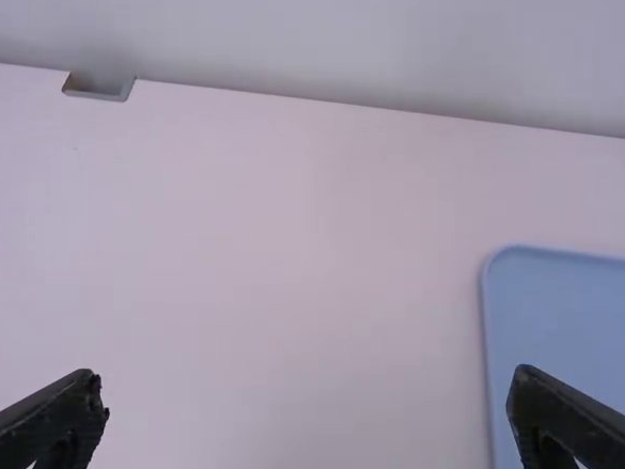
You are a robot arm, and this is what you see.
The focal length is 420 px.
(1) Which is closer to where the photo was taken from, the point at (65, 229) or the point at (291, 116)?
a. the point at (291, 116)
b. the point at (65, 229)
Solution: b.
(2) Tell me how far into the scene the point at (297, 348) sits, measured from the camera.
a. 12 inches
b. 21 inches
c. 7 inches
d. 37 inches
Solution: a.
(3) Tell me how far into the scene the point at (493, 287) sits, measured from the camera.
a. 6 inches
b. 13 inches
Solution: b.
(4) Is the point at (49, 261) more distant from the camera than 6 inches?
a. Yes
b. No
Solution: a.
